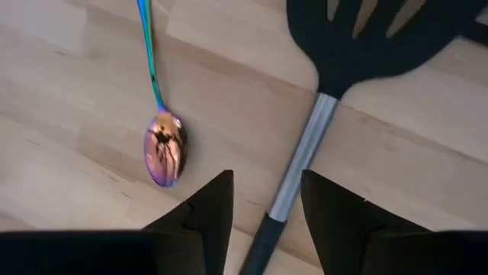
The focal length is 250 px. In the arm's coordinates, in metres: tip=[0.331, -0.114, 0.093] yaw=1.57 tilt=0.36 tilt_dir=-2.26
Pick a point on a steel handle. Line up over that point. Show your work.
Steel handle: at (299, 161)
Spot straight below the gripper: (292, 148)
Offset right in the picture ≈ 0.006 m
Offset up in the picture ≈ -0.008 m
Picture right, in the arm's axes = (cos(yaw), sin(yaw)) = (cos(1.57), sin(1.57)) = (0.001, 1.000)
Picture up, in the arm's axes = (-sin(yaw), cos(yaw)) = (-1.000, 0.001)
Move = offset right × picture right + offset up × picture up = 0.006 × (0.001, 1.000) + (-0.008) × (-1.000, 0.001) = (0.008, 0.006) m
Target = tip + move = (0.331, -0.114) + (0.008, 0.006) = (0.339, -0.108) m
Length of the move = √(0.008² + 0.006²) = 0.010 m
Lined up already (within 0.02 m)? 0.010 < 0.02, so yes
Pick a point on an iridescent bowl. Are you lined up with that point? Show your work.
Iridescent bowl: at (164, 149)
Spot straight below the gripper: (292, 148)
Offset right in the picture ≈ -0.103 m
Offset up in the picture ≈ 0.000 m
Picture right, in the arm's axes = (cos(yaw), sin(yaw)) = (cos(1.57), sin(1.57)) = (0.001, 1.000)
Picture up, in the arm's axes = (-sin(yaw), cos(yaw)) = (-1.000, 0.001)
Move = offset right × picture right + offset up × picture up = -0.103 × (0.001, 1.000) + 0.000 × (-1.000, 0.001) = (0.000, -0.103) m
Target = tip + move = (0.331, -0.114) + (0.000, -0.103) = (0.331, -0.217) m
Length of the move = √(0.000² + (-0.103)²) = 0.103 m
Lined up (within 0.02 m)? 0.103 ≥ 0.02, so no
